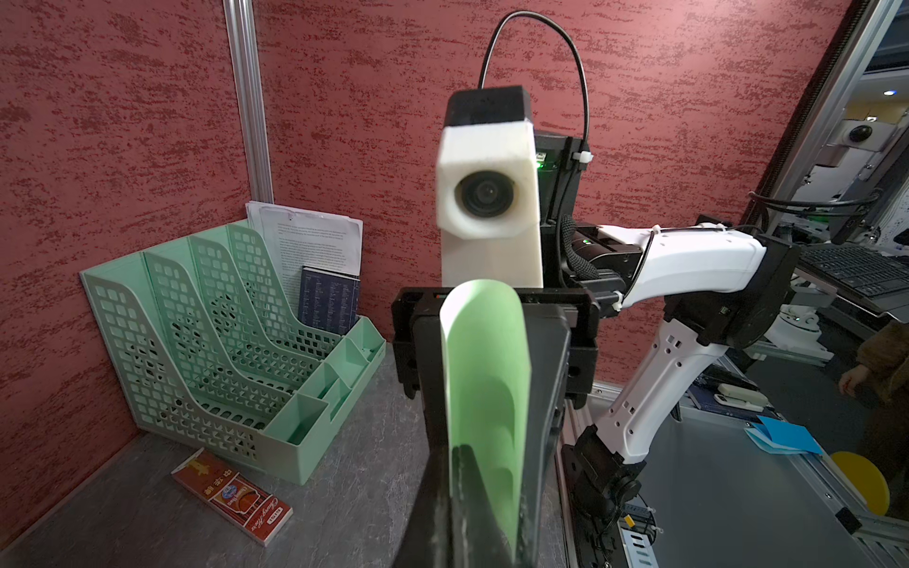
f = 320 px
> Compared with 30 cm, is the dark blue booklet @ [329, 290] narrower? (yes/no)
yes
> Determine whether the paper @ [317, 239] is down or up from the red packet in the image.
up
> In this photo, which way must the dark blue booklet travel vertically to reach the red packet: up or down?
down
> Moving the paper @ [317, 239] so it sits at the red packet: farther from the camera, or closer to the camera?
closer
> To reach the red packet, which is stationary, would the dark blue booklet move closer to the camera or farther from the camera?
closer
